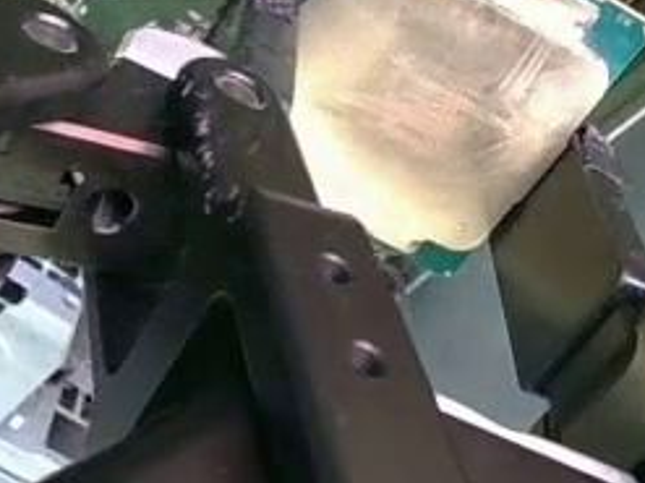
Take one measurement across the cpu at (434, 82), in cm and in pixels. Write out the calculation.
Actual size ≈ 4.2 cm
Edge pixels: (301, 3), (557, 155)
Size in pixels = √((557 - 301)² + (155 - 3)²) = 298 px
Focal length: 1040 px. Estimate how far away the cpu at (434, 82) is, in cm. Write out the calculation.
Depth = focal length · actual size / size in pixels = 1040 · 4.2 / 298 = 14.7 cm
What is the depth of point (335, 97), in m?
0.14
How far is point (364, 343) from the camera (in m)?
0.08
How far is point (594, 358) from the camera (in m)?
0.12
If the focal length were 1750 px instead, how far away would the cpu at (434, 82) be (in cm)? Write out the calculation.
Depth = focal length · actual size / size in pixels = 1750 · 4.2 / 298 = 24.7 cm
